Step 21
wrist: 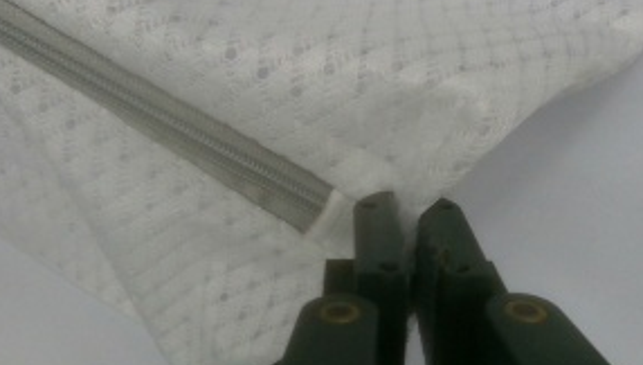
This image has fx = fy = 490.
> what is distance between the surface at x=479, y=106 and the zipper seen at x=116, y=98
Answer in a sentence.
Measured point to point, the surface at x=479, y=106 and the zipper seen at x=116, y=98 are 9.5 centimeters apart.
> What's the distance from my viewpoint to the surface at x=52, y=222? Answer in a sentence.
The surface at x=52, y=222 is at a depth of 15.3 centimeters.
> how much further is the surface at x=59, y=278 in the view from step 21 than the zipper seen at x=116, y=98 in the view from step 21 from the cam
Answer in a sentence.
The depth gap between the zipper seen at x=116, y=98 in the view from step 21 and the farther surface at x=59, y=278 in the view from step 21 is 3.7 centimeters.
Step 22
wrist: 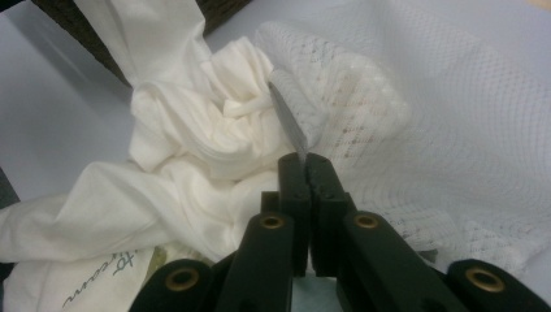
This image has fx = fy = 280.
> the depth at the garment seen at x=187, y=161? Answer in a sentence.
Measured from the camera, the garment seen at x=187, y=161 is 17.4 centimeters away.
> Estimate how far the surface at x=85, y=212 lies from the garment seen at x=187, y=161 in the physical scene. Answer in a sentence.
The Euclidean distance from the garment seen at x=187, y=161 to the surface at x=85, y=212 measures 7.2 centimeters.
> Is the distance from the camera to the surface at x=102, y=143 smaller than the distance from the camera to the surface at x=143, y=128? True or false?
False
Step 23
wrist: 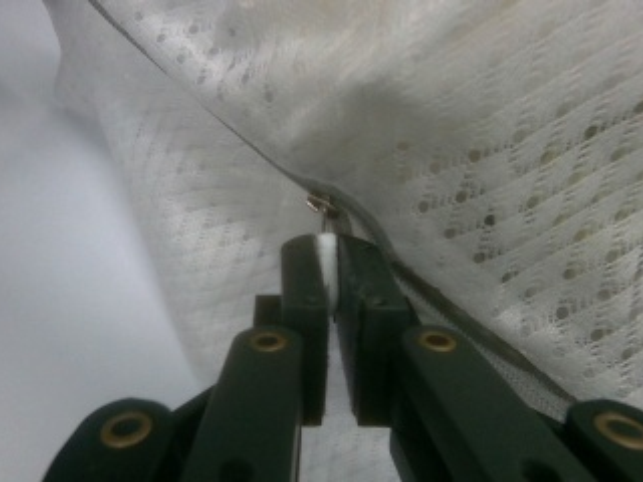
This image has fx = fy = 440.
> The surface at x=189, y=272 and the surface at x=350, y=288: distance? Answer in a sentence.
Between the surface at x=189, y=272 and the surface at x=350, y=288, the distance is 6.6 centimeters.
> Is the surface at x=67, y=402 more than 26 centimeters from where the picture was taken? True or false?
False
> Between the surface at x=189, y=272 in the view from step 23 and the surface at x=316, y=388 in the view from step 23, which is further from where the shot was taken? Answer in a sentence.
Ranking the surface at x=316, y=388 in the view from step 23 and the surface at x=189, y=272 in the view from step 23 by depth, the farther comes out as the surface at x=189, y=272 in the view from step 23.
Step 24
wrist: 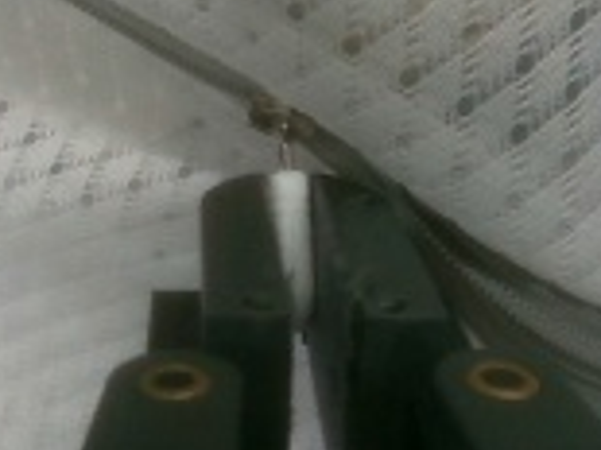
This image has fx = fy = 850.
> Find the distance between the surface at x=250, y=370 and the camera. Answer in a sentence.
Along the camera's viewing axis, the surface at x=250, y=370 is 7.6 centimeters out.
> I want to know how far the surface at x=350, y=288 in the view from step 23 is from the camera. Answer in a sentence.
Looking through the camera, the surface at x=350, y=288 in the view from step 23 is about 8.0 centimeters away.
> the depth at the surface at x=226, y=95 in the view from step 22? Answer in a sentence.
From where the picture was taken, the surface at x=226, y=95 in the view from step 22 is about 17.2 centimeters away.
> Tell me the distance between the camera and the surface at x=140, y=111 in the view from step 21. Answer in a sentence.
The camera is separated from the surface at x=140, y=111 in the view from step 21 by 13.3 centimeters.
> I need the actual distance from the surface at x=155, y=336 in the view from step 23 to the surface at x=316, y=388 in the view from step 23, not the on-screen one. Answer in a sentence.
Going straight from the surface at x=155, y=336 in the view from step 23 to the surface at x=316, y=388 in the view from step 23 covers 9.5 centimeters.
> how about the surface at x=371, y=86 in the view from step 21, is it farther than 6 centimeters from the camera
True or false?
True
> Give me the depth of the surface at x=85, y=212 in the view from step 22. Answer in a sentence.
Along the camera's viewing axis, the surface at x=85, y=212 in the view from step 22 is 17.5 centimeters out.
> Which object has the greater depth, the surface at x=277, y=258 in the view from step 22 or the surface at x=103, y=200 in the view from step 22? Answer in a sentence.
Comparing the surface at x=103, y=200 in the view from step 22 and the surface at x=277, y=258 in the view from step 22, the more distant object is the surface at x=103, y=200 in the view from step 22.
